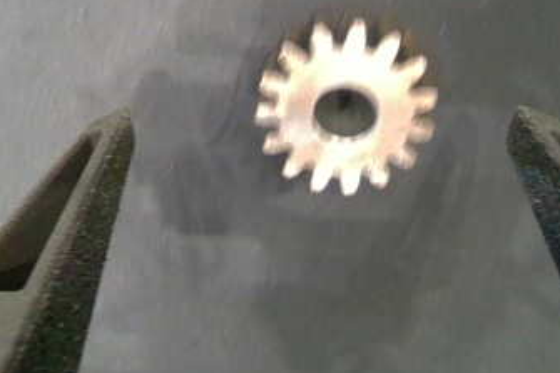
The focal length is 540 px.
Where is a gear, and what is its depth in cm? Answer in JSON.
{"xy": [351, 66], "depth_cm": 12.5}
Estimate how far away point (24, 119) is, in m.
0.17
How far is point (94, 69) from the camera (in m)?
0.16
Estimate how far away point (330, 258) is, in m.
0.18
